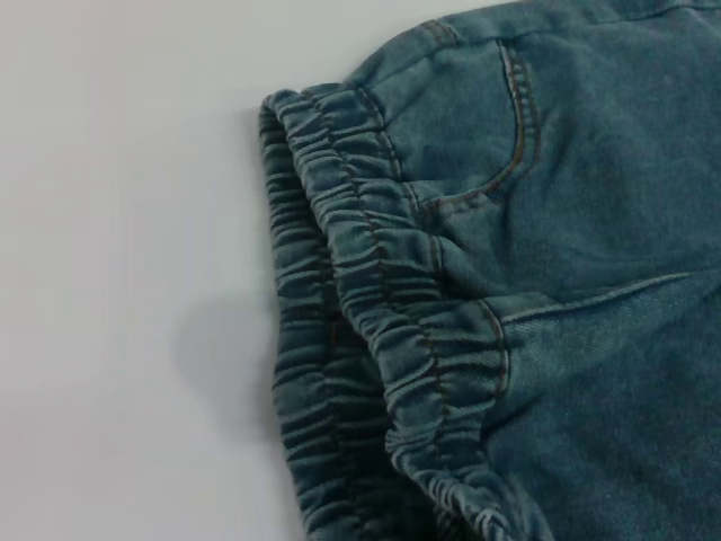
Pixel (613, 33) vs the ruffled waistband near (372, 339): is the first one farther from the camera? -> Yes.
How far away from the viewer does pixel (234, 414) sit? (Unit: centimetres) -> Roughly 23.0 centimetres.
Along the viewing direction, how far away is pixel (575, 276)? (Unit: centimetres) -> Roughly 26.3 centimetres.
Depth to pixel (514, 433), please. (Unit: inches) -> Roughly 9.4 inches.
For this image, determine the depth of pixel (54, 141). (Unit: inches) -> Roughly 10.6 inches.
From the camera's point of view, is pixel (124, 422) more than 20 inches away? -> No.
